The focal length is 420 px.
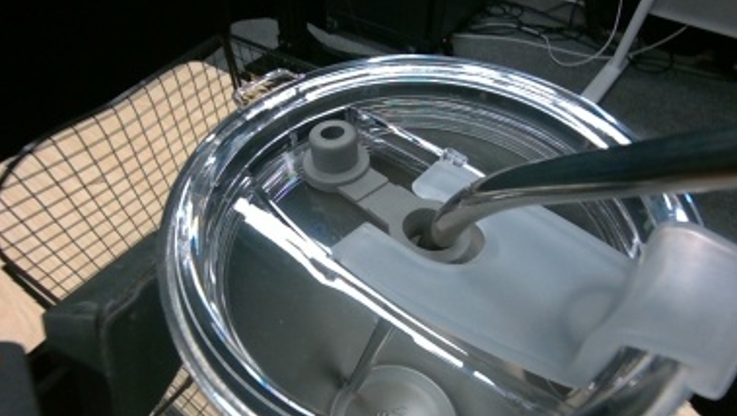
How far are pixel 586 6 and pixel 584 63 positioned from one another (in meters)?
0.31

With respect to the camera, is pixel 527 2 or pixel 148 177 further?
pixel 527 2

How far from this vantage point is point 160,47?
1170mm

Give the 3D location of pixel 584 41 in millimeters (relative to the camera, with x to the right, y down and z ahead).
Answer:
(946, -729, 1826)

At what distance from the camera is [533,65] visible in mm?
1709

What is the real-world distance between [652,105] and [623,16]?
1.271 feet

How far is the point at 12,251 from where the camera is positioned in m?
0.38

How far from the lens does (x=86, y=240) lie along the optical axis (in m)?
0.39

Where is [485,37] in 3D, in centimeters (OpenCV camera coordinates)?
(51.3, -74.8, 184.1)

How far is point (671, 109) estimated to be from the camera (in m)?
1.54

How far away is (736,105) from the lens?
155.5 cm

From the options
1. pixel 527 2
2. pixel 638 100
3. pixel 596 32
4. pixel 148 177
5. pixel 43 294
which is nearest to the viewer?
pixel 43 294

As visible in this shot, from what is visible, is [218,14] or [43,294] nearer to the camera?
[43,294]

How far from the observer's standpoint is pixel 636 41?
5.455ft

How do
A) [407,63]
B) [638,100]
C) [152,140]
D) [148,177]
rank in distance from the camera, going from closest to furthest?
[407,63] < [148,177] < [152,140] < [638,100]

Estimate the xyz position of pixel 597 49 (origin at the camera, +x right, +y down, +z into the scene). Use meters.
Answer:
(0.984, -0.680, 1.786)

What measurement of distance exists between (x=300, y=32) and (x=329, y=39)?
19.3 cm

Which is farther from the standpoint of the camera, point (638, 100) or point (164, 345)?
point (638, 100)

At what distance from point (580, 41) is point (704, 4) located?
1.514 feet

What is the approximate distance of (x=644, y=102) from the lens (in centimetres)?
156.9

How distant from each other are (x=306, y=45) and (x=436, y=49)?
1.714ft

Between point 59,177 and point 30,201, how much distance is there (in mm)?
34

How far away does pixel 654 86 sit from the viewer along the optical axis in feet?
5.37
